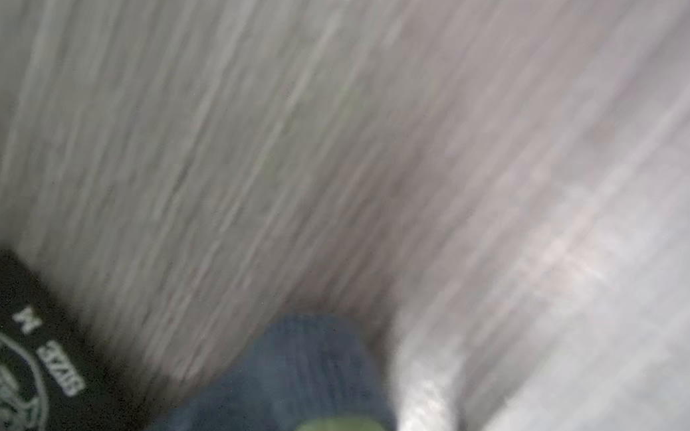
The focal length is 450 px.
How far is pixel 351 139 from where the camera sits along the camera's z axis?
7.5 cm

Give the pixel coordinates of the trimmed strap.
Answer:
(303, 376)

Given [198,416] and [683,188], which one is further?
[198,416]

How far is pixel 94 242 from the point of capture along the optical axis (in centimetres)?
8.9

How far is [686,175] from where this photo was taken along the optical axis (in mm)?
69

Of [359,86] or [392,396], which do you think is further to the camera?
[392,396]

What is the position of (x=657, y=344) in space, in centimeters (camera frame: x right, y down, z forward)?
(6.0, 2.3, 8.0)

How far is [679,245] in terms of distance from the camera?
0.238 feet

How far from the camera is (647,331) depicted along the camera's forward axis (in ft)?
0.259

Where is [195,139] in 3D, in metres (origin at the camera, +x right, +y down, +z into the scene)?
(-0.025, -0.012, 0.079)

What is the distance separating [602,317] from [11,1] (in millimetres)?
111

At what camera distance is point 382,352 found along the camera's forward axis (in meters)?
0.089

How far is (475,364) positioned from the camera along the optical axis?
8.7 centimetres

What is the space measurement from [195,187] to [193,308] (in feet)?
0.079

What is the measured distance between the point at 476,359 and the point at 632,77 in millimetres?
54

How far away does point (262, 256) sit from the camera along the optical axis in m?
0.085

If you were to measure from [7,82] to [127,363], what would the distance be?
0.054 metres
